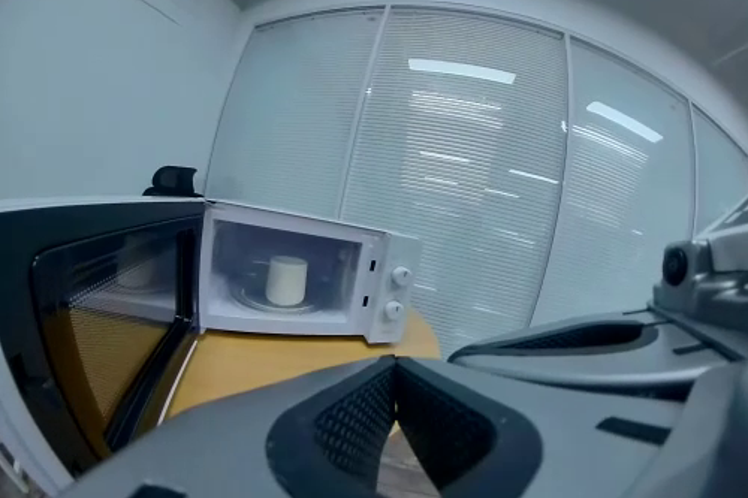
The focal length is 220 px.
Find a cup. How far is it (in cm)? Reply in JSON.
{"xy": [284, 280], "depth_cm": 45.1}
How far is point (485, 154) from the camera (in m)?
1.050
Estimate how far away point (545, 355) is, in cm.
7.3
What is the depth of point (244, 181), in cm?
134.7
